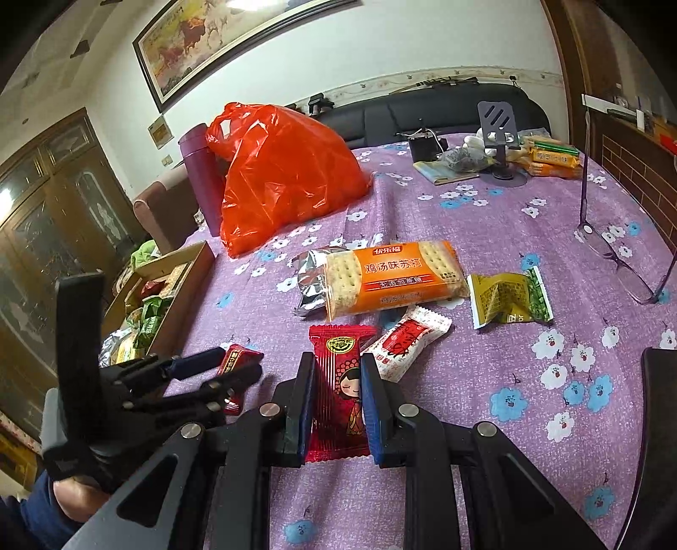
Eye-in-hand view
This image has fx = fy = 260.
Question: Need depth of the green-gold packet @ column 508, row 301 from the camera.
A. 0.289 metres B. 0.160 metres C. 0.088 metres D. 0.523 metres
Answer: B

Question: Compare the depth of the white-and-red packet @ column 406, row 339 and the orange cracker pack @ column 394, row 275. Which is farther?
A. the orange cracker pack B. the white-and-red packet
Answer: A

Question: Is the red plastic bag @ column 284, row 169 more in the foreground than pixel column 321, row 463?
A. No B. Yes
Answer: A

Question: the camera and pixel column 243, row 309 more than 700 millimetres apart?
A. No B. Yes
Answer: A

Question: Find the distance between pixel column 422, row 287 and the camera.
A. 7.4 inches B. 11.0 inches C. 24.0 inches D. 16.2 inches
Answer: A

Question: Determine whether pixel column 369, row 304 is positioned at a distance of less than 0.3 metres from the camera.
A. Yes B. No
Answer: A

